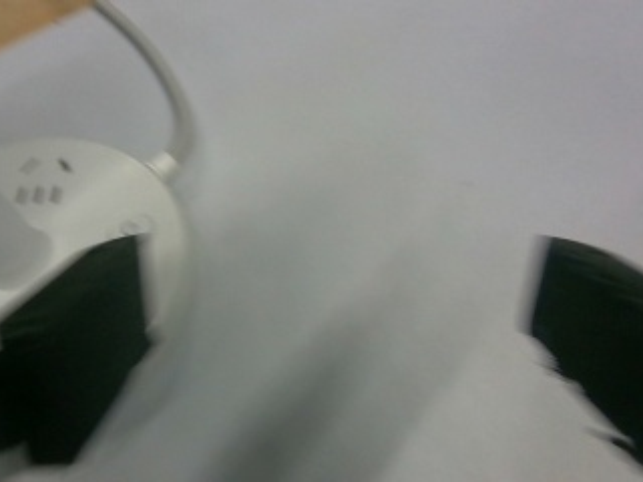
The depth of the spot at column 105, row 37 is 25 cm.
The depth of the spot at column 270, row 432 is 16 cm.
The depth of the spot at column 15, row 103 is 22 cm.
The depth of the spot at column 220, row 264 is 19 cm.
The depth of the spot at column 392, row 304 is 19 cm.
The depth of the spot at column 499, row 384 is 17 cm.
